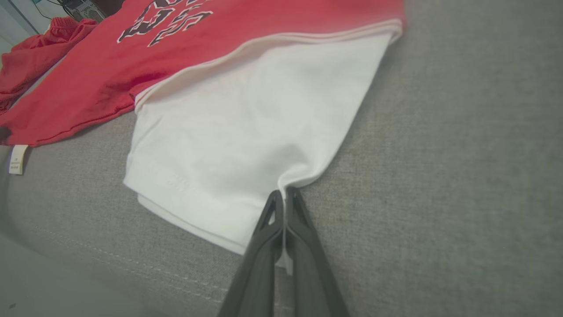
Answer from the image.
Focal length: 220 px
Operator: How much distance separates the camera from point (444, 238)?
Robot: I'd say 67 mm.
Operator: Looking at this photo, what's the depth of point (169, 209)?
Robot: Estimated at 108 mm.
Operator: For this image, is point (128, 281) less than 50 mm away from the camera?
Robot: no
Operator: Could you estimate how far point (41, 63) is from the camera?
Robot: 337 mm.
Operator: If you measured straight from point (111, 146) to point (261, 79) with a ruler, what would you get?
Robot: Estimated: 120 mm.
